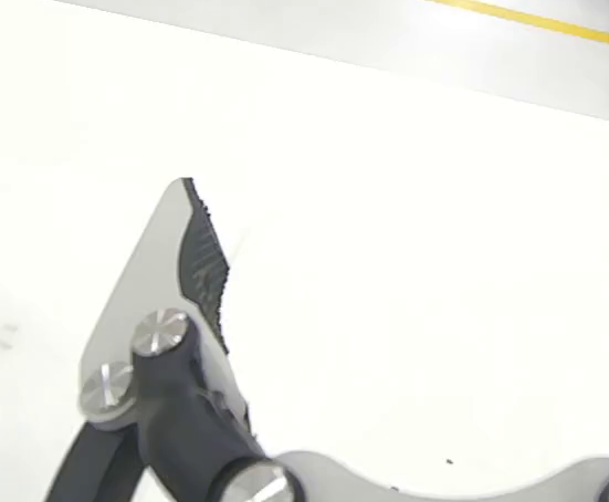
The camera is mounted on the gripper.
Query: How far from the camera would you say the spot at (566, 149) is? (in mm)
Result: about 426mm
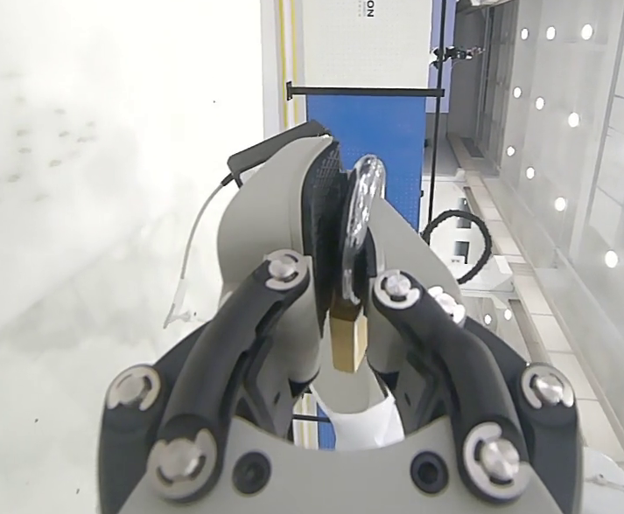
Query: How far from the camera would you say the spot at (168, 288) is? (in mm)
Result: about 428mm
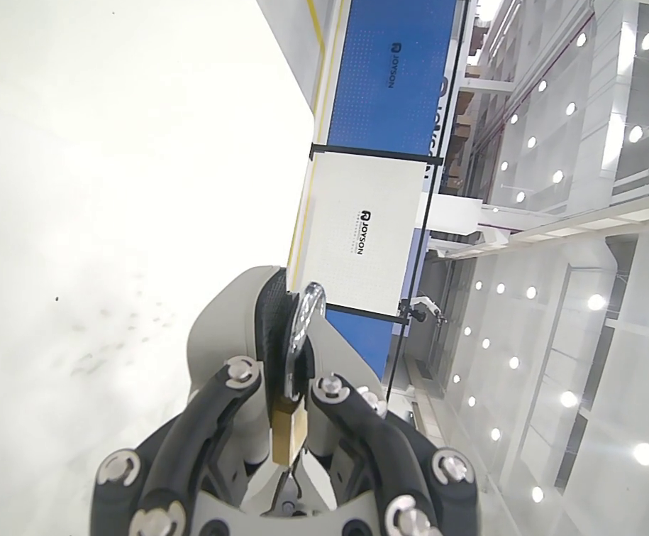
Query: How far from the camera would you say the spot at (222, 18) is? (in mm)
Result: about 285mm
